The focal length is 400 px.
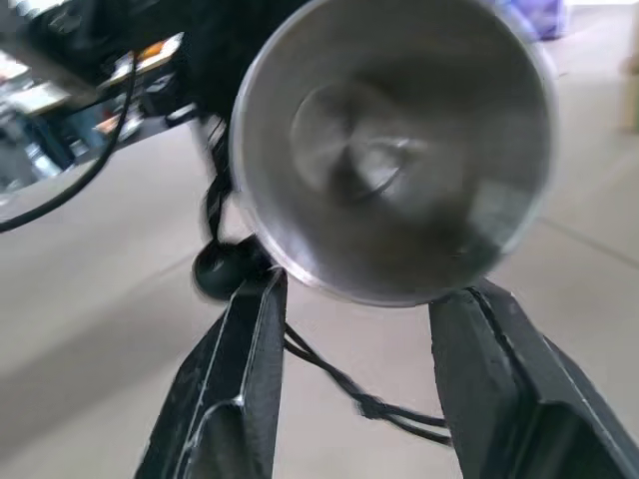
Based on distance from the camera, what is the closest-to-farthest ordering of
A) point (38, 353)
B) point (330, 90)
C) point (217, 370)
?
point (217, 370), point (330, 90), point (38, 353)

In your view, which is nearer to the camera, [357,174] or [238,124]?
[238,124]

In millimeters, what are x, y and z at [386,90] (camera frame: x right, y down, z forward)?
(17, -37, 95)

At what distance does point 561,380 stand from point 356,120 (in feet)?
0.239

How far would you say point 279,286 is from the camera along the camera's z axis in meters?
0.081

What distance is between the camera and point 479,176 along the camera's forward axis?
0.083m

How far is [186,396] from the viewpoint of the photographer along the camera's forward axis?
0.060m

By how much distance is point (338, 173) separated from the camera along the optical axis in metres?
0.104

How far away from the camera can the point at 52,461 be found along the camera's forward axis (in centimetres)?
16.3

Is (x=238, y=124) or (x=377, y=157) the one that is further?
(x=377, y=157)

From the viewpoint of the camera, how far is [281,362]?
0.076 metres

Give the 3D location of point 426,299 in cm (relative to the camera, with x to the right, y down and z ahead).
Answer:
(2.2, 1.2, 7.7)

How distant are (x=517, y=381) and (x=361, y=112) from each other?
7.1 centimetres

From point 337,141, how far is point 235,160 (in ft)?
0.122

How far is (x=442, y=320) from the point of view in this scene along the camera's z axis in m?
0.078

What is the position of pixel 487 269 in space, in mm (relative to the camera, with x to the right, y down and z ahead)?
(34, 6, 78)

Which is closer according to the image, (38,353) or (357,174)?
(357,174)

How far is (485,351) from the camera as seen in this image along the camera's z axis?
64mm

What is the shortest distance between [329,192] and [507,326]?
0.053 m

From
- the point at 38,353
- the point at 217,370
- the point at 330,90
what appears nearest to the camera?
the point at 217,370

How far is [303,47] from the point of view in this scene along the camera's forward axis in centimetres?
7.1
